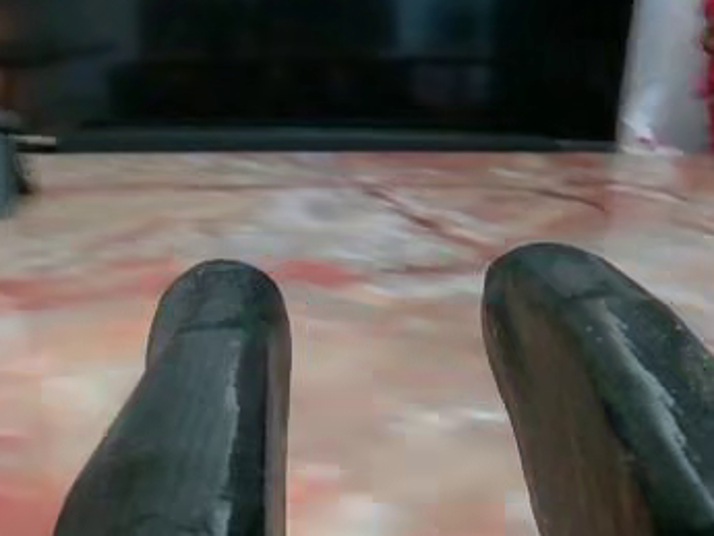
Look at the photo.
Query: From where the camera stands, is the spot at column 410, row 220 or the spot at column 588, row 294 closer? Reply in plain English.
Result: Should be the spot at column 588, row 294.
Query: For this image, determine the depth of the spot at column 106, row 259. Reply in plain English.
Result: The depth is 51.7 cm.
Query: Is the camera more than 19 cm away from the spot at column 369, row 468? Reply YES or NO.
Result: YES
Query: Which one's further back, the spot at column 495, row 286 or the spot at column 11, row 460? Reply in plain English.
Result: The spot at column 11, row 460, by depth.
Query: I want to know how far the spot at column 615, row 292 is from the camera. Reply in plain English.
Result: Approximately 8.2 cm.
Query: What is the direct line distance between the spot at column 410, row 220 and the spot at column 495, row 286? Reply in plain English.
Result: I'd say 50.8 cm.
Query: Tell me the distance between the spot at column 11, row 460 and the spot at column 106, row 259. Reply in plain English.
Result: That's roughly 23.3 cm.
